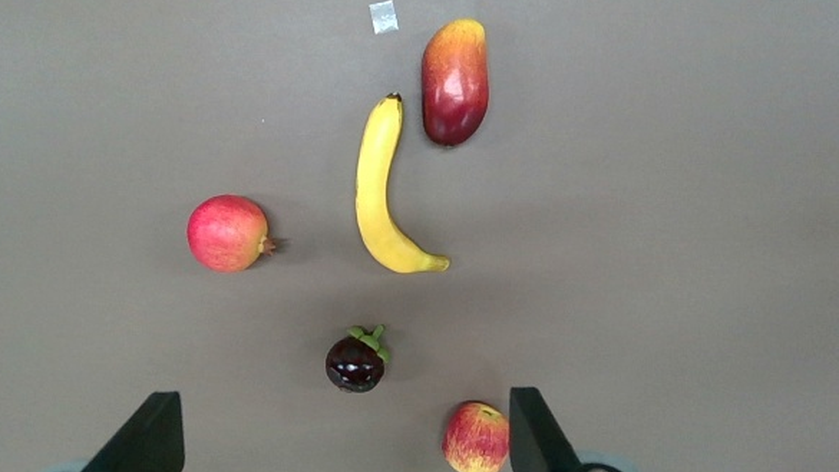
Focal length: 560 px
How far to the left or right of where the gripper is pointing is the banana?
Right 13 mm
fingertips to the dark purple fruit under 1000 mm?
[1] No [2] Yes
2
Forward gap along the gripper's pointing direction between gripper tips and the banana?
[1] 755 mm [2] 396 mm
2
